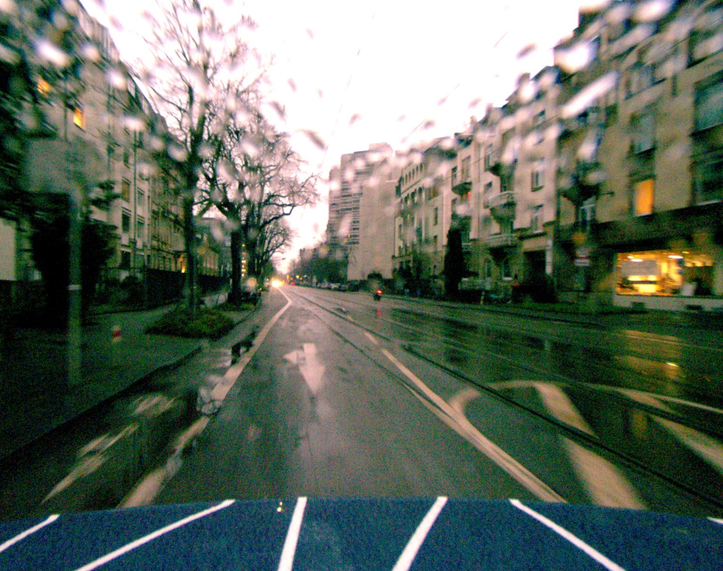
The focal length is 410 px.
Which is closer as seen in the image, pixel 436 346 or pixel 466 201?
pixel 436 346

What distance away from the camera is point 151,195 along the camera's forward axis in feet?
123

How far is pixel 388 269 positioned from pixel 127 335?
66601 millimetres

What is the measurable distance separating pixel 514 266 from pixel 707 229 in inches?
589

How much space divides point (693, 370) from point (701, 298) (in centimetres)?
1607

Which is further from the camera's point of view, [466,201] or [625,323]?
[466,201]

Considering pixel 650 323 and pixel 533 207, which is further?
pixel 533 207

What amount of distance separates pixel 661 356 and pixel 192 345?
37.4 ft

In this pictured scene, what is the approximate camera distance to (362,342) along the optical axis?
1121 cm

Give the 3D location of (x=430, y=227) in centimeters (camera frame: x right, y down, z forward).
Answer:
(834, -746, 5525)

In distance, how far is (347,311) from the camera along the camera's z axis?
73.1ft

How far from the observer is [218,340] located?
11.7 m

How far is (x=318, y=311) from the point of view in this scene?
70.9 feet

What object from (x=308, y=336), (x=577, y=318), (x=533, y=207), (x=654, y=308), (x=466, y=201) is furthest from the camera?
(x=466, y=201)

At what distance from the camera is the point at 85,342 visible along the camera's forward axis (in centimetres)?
958

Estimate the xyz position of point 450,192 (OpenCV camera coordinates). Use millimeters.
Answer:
(9726, -10600, 49619)

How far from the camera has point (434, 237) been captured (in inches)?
2131

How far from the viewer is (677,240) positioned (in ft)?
72.0

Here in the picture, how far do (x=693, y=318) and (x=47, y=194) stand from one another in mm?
23823

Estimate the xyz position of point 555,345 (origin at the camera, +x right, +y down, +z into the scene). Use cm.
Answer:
(495, 158, 1171)

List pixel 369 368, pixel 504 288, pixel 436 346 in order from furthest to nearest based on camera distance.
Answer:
pixel 504 288 > pixel 436 346 > pixel 369 368

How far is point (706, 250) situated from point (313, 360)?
2233 centimetres

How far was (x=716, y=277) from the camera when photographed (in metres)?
21.2
